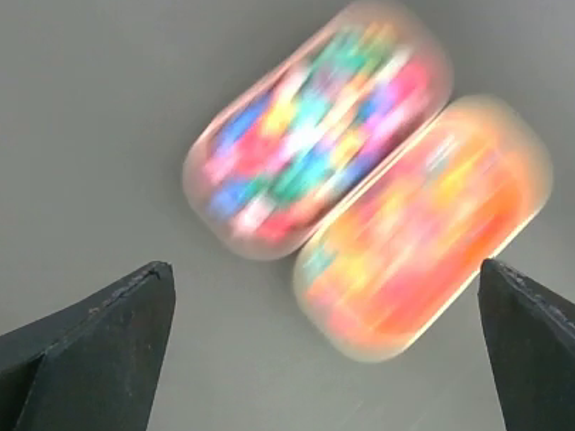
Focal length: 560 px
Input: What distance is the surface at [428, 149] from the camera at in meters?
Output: 0.422 m
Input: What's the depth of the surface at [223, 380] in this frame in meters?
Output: 0.402 m
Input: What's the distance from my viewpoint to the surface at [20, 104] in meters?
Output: 0.405 m
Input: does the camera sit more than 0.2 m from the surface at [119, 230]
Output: yes
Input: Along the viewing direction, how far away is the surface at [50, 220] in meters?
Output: 0.399 m
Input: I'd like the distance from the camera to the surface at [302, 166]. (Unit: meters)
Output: 0.405 m
